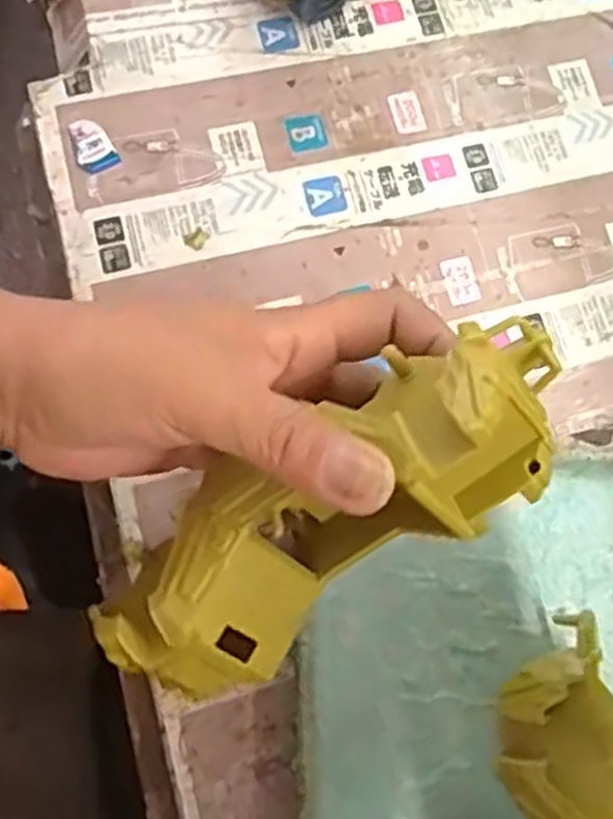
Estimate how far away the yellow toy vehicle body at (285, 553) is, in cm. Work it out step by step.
Opposite edges: (108, 661), (557, 358)
True size ≈ 18.1 cm
Apparent size = sqrt((557 - 108)^2 + (661 - 358)^2) = 542 px
Focal length ≈ 810 px
Distance = focal length * true size / apparent size = 810 * 18.1 / 542 = 27.0 cm
